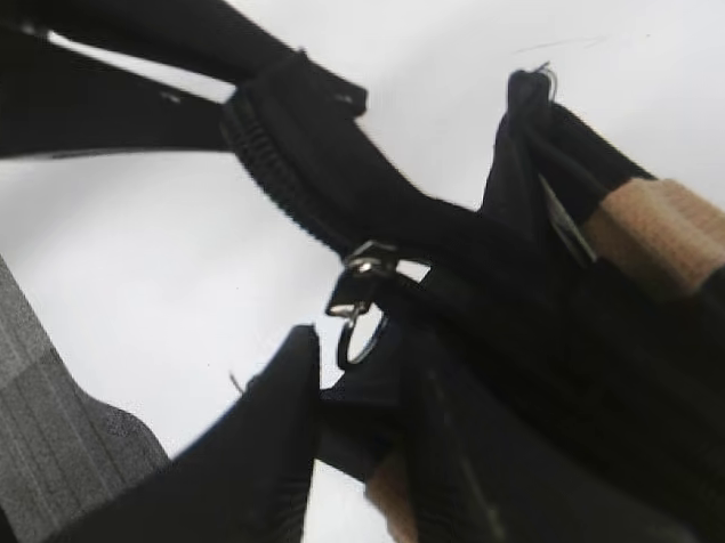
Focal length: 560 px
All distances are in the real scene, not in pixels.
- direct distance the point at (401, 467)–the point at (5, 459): 1262 millimetres
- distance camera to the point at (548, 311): 117 millimetres
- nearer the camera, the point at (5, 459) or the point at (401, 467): The point at (401, 467)
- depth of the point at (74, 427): 1090 millimetres
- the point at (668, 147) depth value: 276 millimetres
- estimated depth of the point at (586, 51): 293 millimetres
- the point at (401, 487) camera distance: 116 millimetres
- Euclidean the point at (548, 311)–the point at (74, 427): 1172 millimetres
